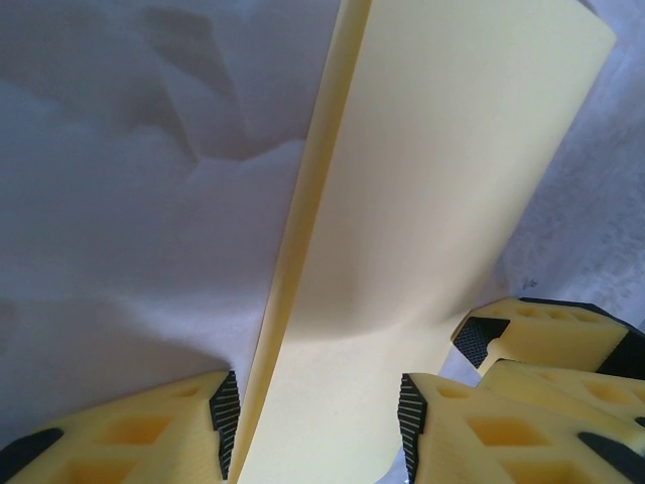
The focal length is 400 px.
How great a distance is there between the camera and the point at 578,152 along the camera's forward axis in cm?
14.3

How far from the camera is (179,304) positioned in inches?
2.93

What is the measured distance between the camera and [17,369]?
0.062 m

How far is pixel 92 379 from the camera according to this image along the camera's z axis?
2.81 inches

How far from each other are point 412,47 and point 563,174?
10.1 cm

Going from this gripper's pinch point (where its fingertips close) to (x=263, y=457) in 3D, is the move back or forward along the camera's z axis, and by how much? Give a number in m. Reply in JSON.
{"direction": "forward", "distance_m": 0.025}

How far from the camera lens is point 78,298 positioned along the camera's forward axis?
63 millimetres

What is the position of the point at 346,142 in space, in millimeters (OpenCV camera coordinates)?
(6, -20, 78)

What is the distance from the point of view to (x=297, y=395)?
0.371 feet

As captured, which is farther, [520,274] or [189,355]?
[520,274]

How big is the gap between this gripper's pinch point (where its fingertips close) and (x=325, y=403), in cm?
3.5

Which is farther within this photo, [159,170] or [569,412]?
[569,412]

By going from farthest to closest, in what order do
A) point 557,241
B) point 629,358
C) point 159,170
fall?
point 557,241, point 629,358, point 159,170

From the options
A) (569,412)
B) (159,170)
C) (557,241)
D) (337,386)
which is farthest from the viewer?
(557,241)

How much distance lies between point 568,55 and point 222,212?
0.105 metres

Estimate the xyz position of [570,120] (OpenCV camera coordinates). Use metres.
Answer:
(0.083, -0.041, 0.127)

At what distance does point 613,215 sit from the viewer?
20.5 cm

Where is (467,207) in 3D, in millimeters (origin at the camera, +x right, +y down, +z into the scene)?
(44, -11, 116)

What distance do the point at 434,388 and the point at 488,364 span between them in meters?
0.092

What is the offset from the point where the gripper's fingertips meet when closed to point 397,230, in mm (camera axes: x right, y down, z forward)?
(20, -38, 8)

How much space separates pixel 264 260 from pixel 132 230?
0.088ft

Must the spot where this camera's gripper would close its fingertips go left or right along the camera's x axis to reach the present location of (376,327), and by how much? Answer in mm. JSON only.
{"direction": "right", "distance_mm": 17}

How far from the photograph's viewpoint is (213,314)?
8.0cm

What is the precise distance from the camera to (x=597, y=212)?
0.613 ft

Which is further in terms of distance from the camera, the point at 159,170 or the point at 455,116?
the point at 455,116

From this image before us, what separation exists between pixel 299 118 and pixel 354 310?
0.188 feet

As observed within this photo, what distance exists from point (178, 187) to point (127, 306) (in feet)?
0.076
